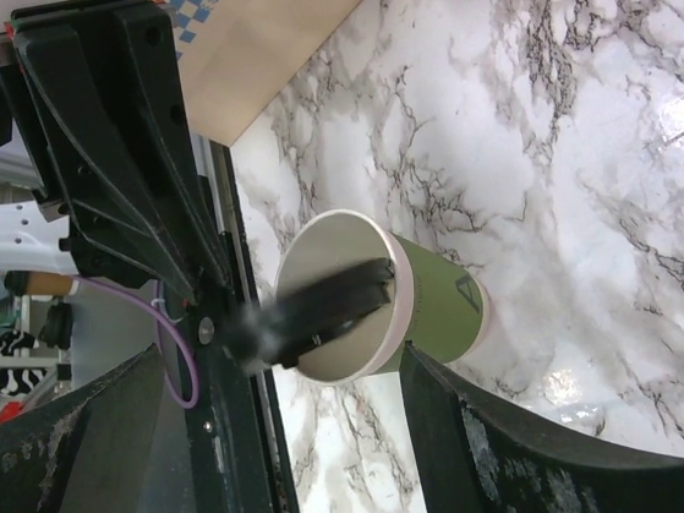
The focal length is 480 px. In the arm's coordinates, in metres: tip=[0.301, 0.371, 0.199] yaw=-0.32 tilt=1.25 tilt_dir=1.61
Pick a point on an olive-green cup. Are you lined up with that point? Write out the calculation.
Olive-green cup: at (437, 311)
Where the gripper would land if it went straight down: (527, 378)
Offset right in the picture ≈ -0.009 m
Offset up in the picture ≈ 0.030 m
Picture right, in the arm's axes = (cos(yaw), sin(yaw)) = (cos(-0.32), sin(-0.32)) = (0.949, -0.315)
Picture up, in the arm's axes = (-sin(yaw), cos(yaw)) = (0.315, 0.949)
Move = offset right · picture right + offset up · picture up = -0.009 · (0.949, -0.315) + 0.030 · (0.315, 0.949) = (0.001, 0.031) m
Target = tip + move = (0.301, 0.371) + (0.001, 0.031) = (0.302, 0.402) m
Length of the move = √(0.001² + 0.031²) = 0.031 m
Lined up (within 0.02 m)? 0.031 ≥ 0.02, so no
